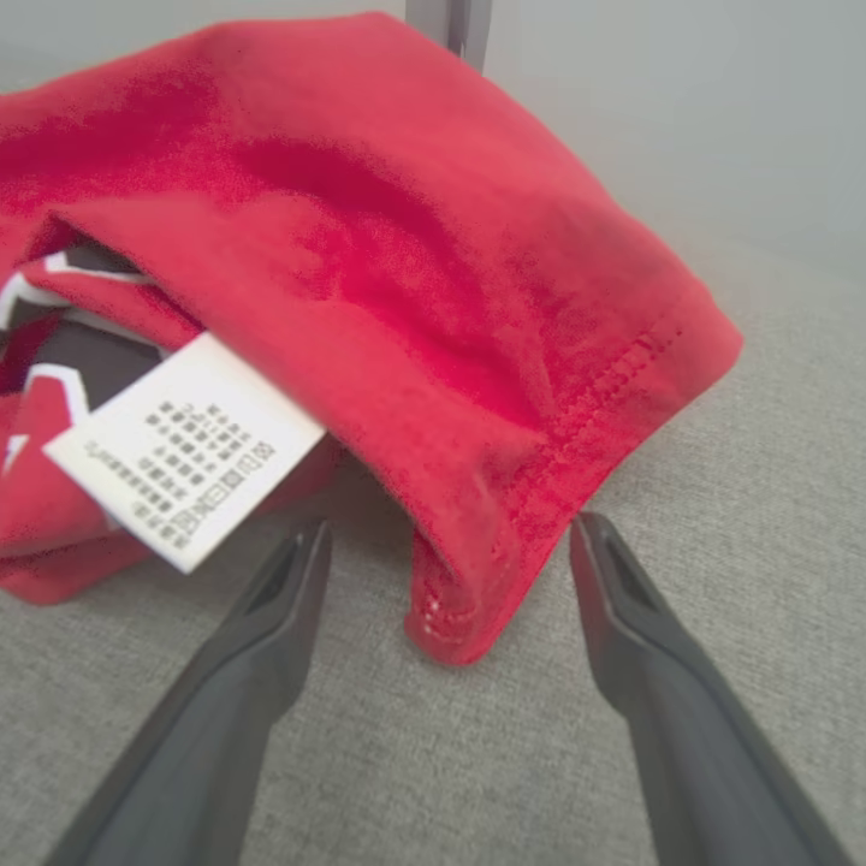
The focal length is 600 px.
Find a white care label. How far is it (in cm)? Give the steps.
Position in the image: (189, 462)
Opposite edges: (112, 518), (254, 368)
Apparent size = sqrt((254 - 112)^2 + (518 - 368)^2) = 207 px
Real size ≈ 3.0 cm
Depth = focal length * real size / apparent size = 600 * 3.0 / 207 = 8.7 cm
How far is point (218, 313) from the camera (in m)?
0.09
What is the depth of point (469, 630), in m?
0.11
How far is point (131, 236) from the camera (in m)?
0.10
